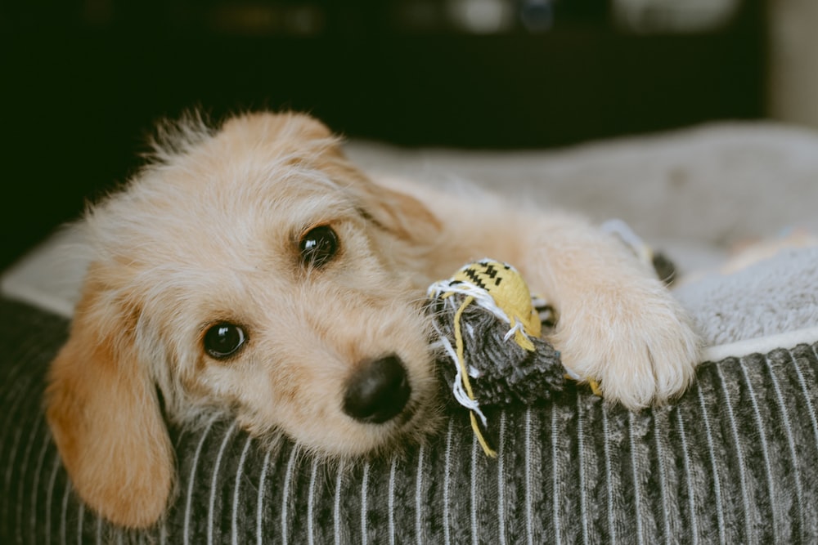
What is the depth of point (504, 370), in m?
0.47
